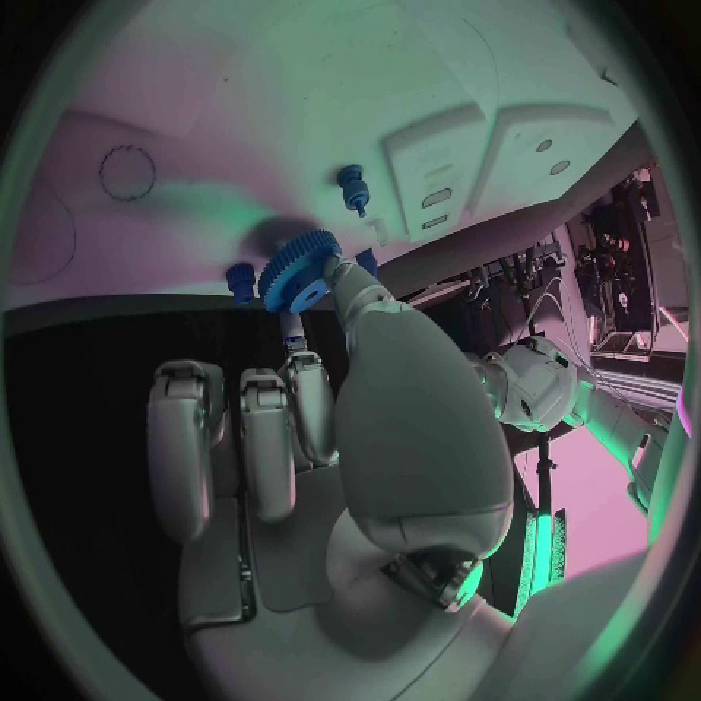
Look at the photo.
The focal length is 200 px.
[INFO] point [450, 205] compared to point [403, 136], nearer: Point [403, 136]
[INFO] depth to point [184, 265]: 9.9 cm
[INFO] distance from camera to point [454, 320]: 205.3 cm
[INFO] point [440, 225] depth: 15.9 cm
